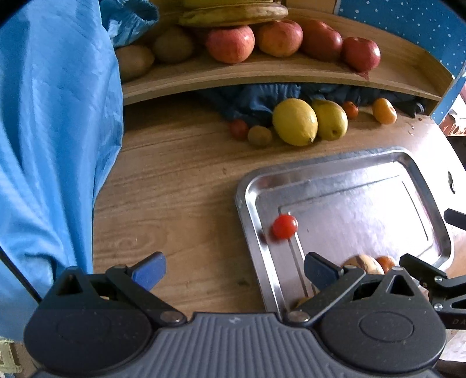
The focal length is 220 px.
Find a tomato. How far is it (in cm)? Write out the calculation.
Position in the image: (284, 226)
Endpoints: (271, 227), (298, 227)
Size in pixels = 298 - 271 = 27 px
Actual size: about 2.7 cm
Distance = focal length * actual size / size in pixels = 220 * 2.7 / 27 = 22.0 cm
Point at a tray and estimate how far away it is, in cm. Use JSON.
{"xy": [408, 163], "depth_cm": 26.3}
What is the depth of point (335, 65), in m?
0.26
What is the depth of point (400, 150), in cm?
26.2
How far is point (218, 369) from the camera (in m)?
0.04
